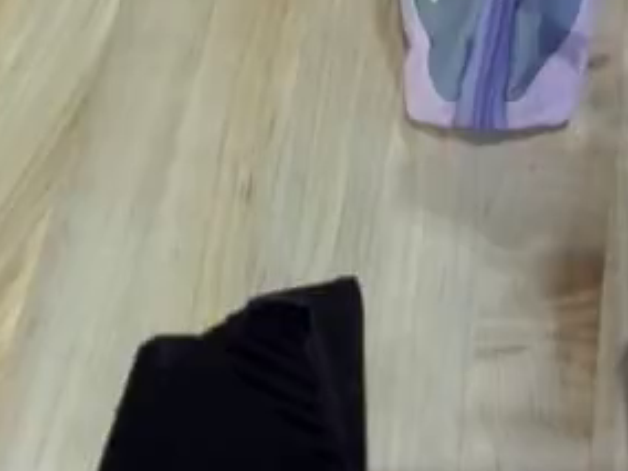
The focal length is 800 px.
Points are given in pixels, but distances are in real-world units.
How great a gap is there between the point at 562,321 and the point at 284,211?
0.392 feet

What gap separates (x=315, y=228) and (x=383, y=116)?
58 millimetres

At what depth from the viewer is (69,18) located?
38.3 centimetres

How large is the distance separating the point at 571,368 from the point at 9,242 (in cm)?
23.5

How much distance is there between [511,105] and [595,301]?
0.269 ft

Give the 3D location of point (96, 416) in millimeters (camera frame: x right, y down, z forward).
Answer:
(-84, 70, 316)

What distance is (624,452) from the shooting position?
0.924 ft

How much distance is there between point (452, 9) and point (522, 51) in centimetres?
3.1

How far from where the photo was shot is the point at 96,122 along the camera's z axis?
0.36m

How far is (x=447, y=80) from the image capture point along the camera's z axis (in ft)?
0.99

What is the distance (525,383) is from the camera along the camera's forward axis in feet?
0.97

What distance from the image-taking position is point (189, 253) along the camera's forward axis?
334 mm

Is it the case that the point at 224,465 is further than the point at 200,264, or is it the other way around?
the point at 200,264

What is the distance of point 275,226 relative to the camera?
33.2 centimetres

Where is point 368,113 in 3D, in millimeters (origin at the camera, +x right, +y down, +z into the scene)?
(23, -52, 343)

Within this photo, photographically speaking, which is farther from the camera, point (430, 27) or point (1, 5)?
point (1, 5)

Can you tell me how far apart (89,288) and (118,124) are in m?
0.07

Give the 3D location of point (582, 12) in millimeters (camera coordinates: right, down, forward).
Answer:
(105, -87, 309)

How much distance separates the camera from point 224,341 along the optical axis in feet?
0.54

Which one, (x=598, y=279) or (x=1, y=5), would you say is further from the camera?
(x=1, y=5)

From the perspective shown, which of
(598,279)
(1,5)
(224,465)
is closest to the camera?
(224,465)

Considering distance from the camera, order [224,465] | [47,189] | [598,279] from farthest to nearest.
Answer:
[47,189], [598,279], [224,465]

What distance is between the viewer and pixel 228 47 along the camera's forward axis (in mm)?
365
